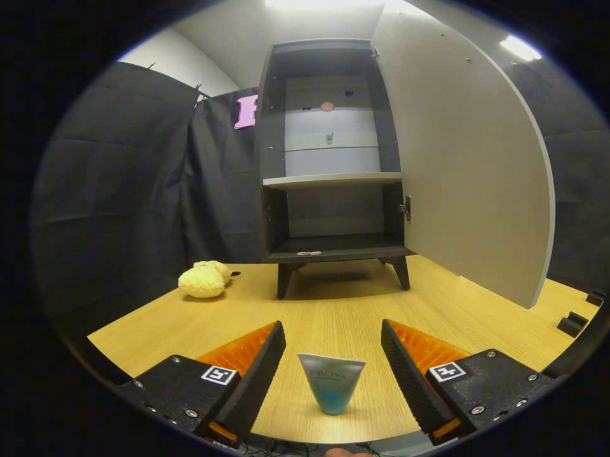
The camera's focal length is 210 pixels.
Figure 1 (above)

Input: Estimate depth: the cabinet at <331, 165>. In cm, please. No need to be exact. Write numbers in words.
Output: seventy centimetres
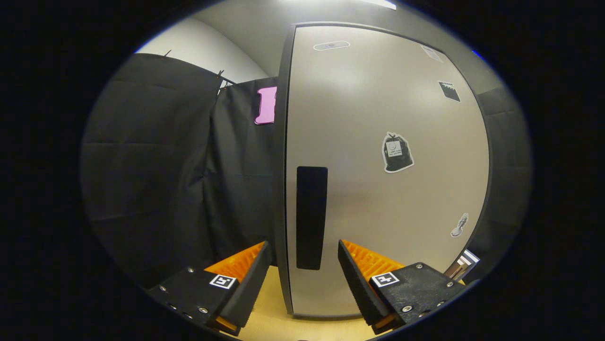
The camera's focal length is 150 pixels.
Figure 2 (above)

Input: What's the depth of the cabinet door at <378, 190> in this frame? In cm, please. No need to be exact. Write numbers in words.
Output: sixteen centimetres
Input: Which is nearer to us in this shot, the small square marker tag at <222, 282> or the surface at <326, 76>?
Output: the small square marker tag at <222, 282>
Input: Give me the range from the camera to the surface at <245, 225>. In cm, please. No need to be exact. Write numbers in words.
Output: ninety-six centimetres
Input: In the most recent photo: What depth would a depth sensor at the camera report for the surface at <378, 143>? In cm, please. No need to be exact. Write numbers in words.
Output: sixteen centimetres
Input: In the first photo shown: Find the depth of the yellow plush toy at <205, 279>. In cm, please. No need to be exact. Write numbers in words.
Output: forty-nine centimetres
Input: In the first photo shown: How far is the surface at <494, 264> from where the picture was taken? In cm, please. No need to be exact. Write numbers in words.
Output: sixteen centimetres
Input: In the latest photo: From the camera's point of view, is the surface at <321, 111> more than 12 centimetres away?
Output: yes
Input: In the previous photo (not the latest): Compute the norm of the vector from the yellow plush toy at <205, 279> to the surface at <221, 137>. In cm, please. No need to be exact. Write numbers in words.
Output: ninety-two centimetres
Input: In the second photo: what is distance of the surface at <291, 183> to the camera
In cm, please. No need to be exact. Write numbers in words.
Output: seventeen centimetres
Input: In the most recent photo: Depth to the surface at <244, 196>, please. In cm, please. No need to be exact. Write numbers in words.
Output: ninety-seven centimetres
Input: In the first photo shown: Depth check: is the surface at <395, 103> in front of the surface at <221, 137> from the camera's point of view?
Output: yes
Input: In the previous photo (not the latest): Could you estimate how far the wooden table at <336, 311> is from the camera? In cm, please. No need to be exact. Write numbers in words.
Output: forty-one centimetres
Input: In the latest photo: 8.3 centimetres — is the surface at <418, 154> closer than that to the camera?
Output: no
